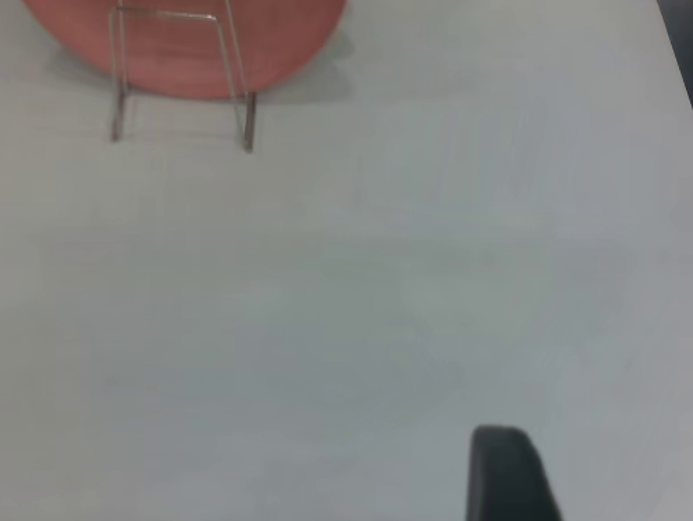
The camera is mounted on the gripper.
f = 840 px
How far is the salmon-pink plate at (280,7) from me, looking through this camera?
0.551 m
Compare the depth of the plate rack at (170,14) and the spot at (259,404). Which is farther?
the plate rack at (170,14)
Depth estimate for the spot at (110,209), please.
0.510 m
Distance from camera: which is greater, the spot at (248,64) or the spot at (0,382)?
the spot at (248,64)
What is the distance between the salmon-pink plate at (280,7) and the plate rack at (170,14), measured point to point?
0.071 m
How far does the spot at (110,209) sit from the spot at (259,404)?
0.156 m
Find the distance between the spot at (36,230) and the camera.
0.497 m
